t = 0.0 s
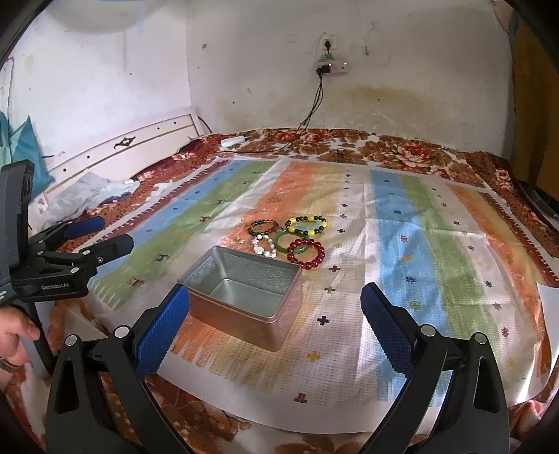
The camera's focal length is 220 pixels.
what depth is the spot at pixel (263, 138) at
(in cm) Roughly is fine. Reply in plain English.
That's 117 cm.
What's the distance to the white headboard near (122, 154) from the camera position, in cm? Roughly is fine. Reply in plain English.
Looks like 87 cm.
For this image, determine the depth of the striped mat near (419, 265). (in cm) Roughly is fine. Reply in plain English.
Estimated at 34 cm.
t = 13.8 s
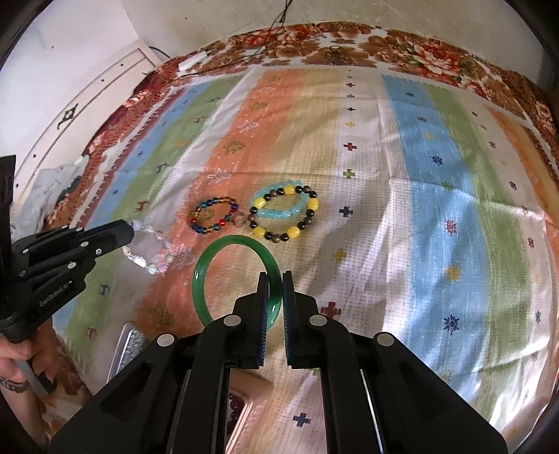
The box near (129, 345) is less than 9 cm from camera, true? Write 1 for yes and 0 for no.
0
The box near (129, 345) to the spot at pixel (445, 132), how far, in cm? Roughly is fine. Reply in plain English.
The distance is about 56 cm.
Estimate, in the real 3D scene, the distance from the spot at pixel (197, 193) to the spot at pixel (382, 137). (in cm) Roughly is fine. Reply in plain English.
Roughly 30 cm in a straight line.
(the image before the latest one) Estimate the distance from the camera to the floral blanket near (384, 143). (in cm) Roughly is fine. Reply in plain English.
Roughly 92 cm.
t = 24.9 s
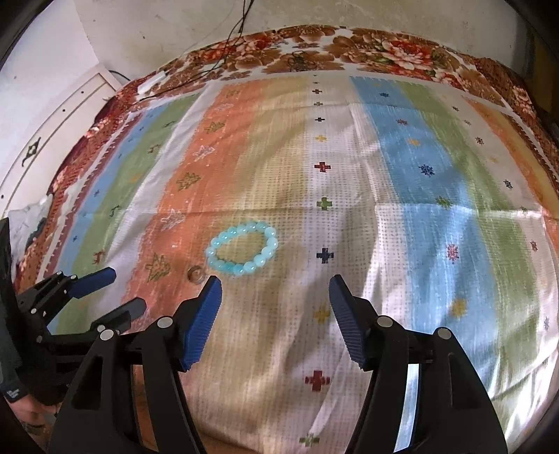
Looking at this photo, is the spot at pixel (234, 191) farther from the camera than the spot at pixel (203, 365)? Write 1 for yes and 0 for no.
1
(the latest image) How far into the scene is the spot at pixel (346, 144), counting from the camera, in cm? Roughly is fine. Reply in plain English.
Estimated at 27 cm.
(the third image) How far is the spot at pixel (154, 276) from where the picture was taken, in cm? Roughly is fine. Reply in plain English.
About 22 cm from the camera.
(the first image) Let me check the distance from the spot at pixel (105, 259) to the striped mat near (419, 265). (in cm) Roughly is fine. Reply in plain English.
46 cm or so.
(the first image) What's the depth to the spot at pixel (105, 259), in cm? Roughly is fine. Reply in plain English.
It's about 13 cm away.
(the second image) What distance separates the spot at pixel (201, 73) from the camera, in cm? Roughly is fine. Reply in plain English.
Maybe 63 cm.
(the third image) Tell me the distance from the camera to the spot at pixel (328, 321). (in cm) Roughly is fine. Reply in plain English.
Roughly 17 cm.
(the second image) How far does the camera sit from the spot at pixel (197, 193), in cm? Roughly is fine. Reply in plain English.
Around 31 cm.
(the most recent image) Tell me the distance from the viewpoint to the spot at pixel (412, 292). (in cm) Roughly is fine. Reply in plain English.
Estimated at 16 cm.
